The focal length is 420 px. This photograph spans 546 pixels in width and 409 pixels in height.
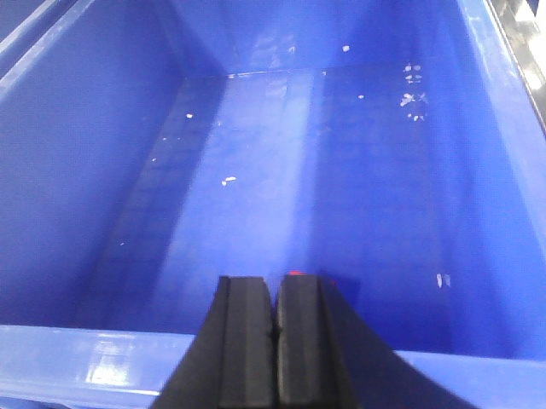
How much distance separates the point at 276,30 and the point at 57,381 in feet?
1.558

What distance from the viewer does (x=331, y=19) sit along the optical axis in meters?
0.519

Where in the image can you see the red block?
(296,273)

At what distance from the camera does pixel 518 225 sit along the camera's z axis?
18.8 centimetres

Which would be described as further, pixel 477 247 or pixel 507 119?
pixel 477 247

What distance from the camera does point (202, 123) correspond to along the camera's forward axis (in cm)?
53.2

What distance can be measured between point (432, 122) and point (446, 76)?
8.5 cm

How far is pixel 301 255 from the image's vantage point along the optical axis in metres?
0.374

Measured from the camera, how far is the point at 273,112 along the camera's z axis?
0.522m

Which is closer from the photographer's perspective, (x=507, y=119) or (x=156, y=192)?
(x=507, y=119)

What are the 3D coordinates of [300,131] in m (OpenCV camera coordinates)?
(0.033, -0.069, 0.489)

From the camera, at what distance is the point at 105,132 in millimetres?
429

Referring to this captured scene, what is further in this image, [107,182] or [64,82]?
[107,182]

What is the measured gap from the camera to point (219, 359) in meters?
0.081

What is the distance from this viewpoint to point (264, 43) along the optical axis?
554mm

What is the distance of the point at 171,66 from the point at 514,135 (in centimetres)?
46.5

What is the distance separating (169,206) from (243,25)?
0.256 meters

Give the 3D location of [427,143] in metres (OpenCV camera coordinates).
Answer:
(0.160, -0.049, 0.437)
